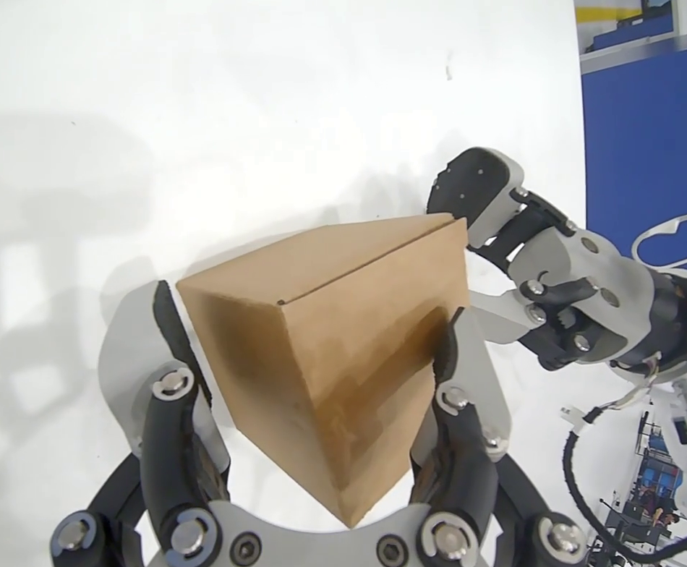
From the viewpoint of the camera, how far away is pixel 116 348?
87mm

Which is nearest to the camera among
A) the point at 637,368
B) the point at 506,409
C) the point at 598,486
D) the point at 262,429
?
the point at 506,409

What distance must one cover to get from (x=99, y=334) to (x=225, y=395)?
0.184ft

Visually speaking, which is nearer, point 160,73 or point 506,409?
point 506,409

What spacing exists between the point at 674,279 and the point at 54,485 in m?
0.318

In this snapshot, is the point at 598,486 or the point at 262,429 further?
the point at 598,486

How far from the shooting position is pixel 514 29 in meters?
0.315

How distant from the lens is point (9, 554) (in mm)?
101

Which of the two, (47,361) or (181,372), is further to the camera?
(47,361)

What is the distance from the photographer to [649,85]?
0.798 m

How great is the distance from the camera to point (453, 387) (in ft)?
0.312

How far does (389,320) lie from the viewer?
109mm

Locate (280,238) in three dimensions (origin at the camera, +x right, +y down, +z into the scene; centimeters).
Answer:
(-3.1, -2.2, 17.2)

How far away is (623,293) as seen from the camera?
185mm

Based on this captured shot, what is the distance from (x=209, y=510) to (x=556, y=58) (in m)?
0.492

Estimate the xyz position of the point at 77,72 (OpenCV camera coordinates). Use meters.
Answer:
(-0.091, -0.073, 0.111)

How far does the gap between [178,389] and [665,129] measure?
113.0 cm

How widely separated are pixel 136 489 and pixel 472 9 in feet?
1.153

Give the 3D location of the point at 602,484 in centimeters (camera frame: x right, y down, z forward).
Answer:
(359.5, 276.1, 461.9)

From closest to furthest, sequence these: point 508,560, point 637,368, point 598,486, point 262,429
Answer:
point 508,560, point 262,429, point 637,368, point 598,486

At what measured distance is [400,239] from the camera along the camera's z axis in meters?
0.115

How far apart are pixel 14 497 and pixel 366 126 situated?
0.235 metres

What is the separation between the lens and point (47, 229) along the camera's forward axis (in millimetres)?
108
